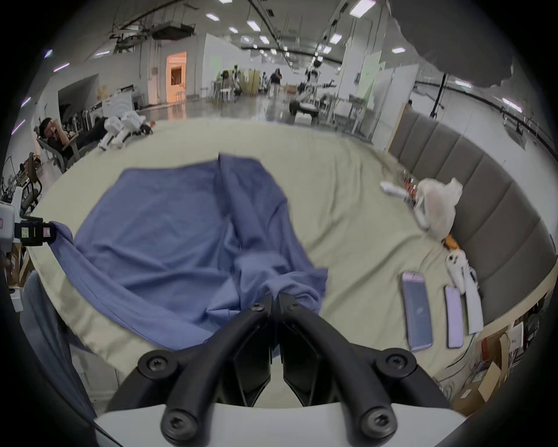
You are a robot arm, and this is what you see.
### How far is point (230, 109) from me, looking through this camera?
339.1 centimeters.

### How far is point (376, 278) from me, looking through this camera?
26.3 centimeters.

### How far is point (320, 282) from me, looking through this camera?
23.9 centimeters.

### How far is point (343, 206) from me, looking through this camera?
38.8 centimeters.

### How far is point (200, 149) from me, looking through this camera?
51.0 centimeters.

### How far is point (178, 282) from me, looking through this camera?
20.5 centimeters.

